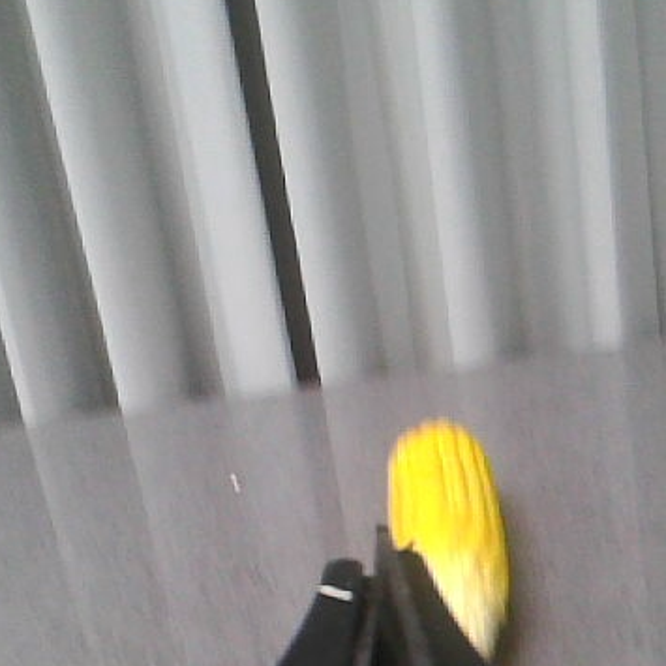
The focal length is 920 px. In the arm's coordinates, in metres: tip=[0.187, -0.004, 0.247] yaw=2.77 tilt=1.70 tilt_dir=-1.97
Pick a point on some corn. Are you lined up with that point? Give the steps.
Corn: pixel (445, 513)
Going straight down, the gripper lands: below the picture
Error right in the picture ≈ 0.013 m
Error up in the picture ≈ 0.250 m
Picture right, in the arm's axes = (cos(yaw), sin(yaw)) = (cos(2.77), sin(2.77)) = (-0.932, 0.363)
Picture up, in the arm's axes = (-sin(yaw), cos(yaw)) = (-0.363, -0.932)
Move = error right × picture right + error up × picture up = 0.013 × (-0.932, 0.363) + 0.250 × (-0.363, -0.932) = (-0.103, -0.228) m
Target = tip + move = (0.187, -0.004) + (-0.103, -0.228) = (0.084, -0.232) m
Distance to move = √((-0.103)² + (-0.228)²) = 0.250 m
Lined up (within 0.02 m)? 0.250 ≥ 0.02, so no
